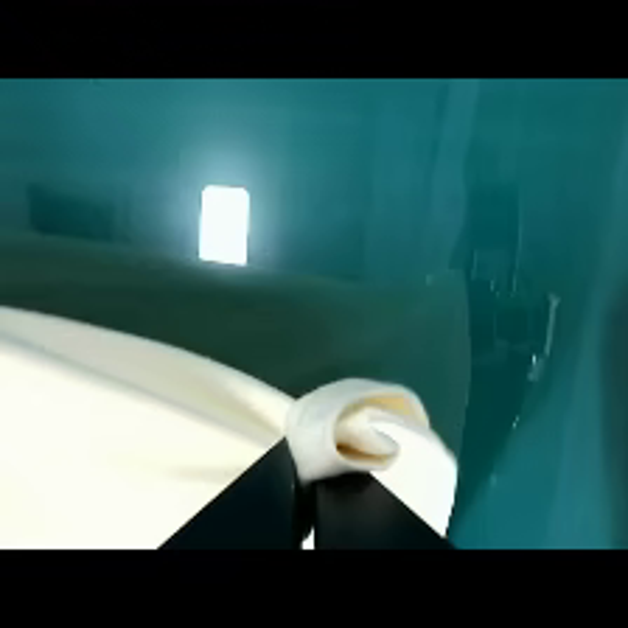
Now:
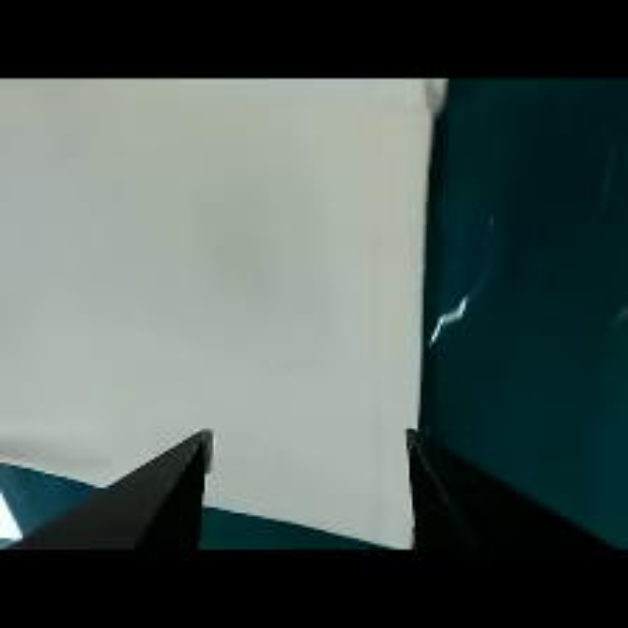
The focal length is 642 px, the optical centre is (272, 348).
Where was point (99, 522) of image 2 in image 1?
on the gripper
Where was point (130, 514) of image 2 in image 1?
on the gripper
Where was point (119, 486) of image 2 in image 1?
on the gripper
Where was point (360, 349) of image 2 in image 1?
out of view
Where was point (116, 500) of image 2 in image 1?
on the gripper
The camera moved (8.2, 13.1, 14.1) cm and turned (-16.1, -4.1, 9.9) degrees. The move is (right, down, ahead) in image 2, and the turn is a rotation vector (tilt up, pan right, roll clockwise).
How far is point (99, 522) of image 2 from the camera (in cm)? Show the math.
Match in image 1: it moves with the camera, so can't triangulate
Estimated depth ≈ 11.4 cm
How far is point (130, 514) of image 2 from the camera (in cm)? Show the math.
Match in image 1: it moves with the camera, so can't triangulate
Estimated depth ≈ 11.7 cm
